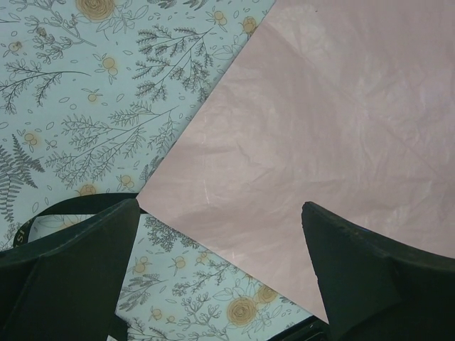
The range from the camera to the sheet near <330, 113> is 36.1 centimetres.
The sheet near <330, 113> is positioned to the gripper's right.
